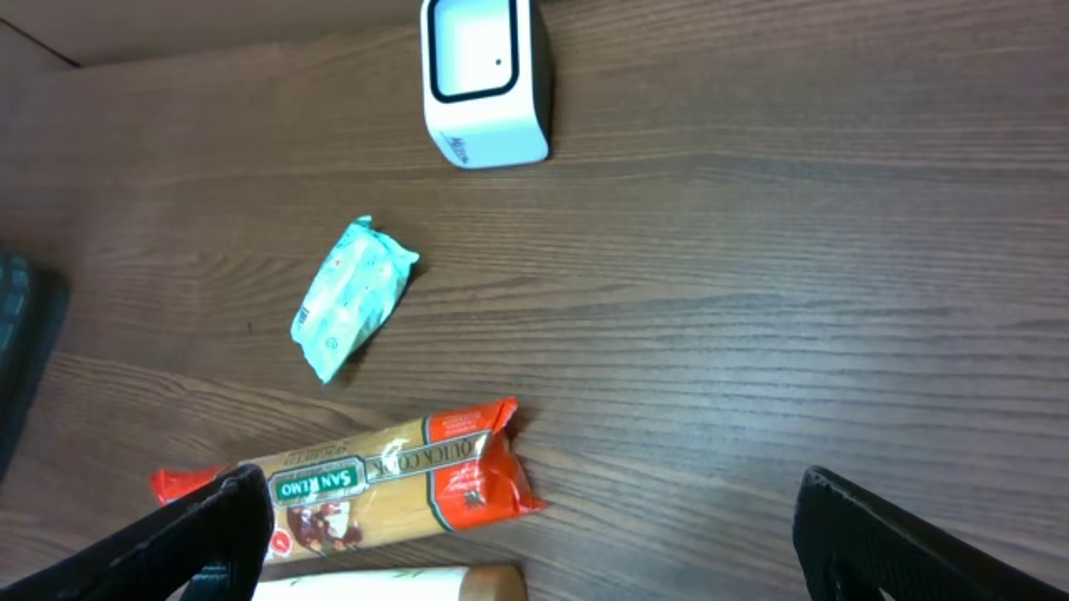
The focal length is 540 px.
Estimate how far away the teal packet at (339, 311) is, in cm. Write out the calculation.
Physical size ≈ 12.2 cm
Endpoints: (306, 359), (391, 239)
Apparent size = √((391 − 306)² + (359 − 239)²) = 147 px
Depth = focal length × physical size ÷ apparent size = 540 × 12.2 ÷ 147 = 44.8 cm
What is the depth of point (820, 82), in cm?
37.4
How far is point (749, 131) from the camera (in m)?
0.38
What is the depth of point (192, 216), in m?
0.58
